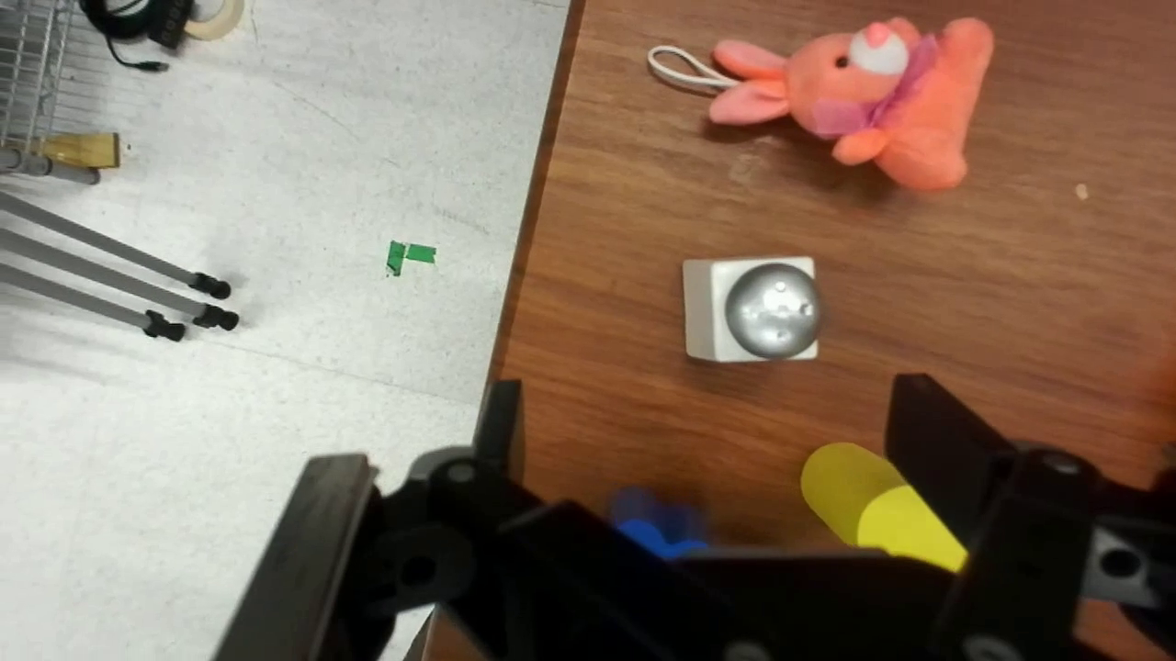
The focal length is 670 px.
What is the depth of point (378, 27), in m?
1.03
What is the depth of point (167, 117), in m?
1.07
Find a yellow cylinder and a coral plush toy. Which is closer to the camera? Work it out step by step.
Yellow cylinder: pixel (867, 500), depth ≈ 19.0 cm
Coral plush toy: pixel (865, 87), depth ≈ 21.5 cm
Comparison: 19.0 < 21.5
Answer: yellow cylinder
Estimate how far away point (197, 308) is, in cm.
99.6
